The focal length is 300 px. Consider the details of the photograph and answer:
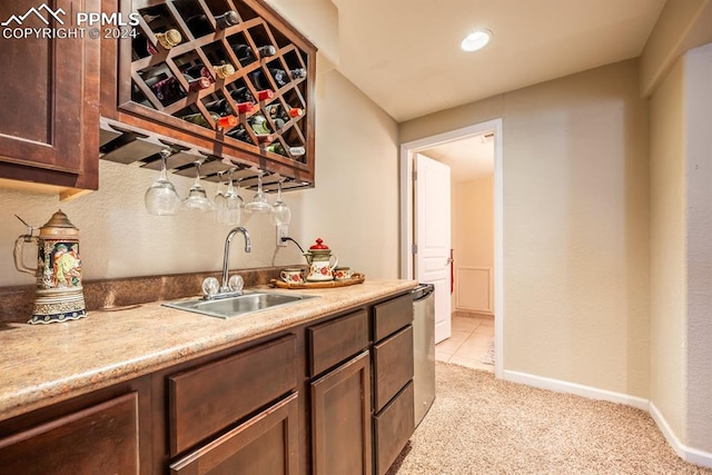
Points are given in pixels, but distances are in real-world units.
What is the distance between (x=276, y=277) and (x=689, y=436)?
2.27 meters

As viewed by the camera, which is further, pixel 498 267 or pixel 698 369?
pixel 498 267

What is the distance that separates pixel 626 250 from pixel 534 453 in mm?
1472

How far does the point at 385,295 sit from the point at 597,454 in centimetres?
145

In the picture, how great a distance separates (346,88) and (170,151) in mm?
1711

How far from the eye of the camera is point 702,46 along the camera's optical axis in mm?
1500

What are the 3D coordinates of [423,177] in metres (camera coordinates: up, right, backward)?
(0.66, 0.73, -3.30)

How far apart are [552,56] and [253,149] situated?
2136mm

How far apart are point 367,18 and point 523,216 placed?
6.01ft

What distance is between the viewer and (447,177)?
3.72 m

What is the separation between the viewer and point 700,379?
4.93 feet

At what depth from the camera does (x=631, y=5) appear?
162 cm

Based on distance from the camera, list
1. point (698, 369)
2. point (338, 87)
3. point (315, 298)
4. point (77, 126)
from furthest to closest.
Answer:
point (338, 87) → point (698, 369) → point (315, 298) → point (77, 126)

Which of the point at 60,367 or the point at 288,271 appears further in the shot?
the point at 288,271

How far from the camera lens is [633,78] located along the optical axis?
6.80ft

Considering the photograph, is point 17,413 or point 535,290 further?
point 535,290

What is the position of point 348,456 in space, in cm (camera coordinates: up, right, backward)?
(-84, -3, -116)

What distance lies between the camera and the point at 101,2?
80 centimetres

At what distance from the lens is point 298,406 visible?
0.94 m

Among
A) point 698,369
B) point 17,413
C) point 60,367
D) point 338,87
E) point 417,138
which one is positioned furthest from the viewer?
point 417,138

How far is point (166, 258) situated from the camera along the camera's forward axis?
4.17 ft

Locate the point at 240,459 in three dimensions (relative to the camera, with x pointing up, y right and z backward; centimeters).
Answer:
(-56, -29, -76)

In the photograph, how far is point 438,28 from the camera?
180 cm
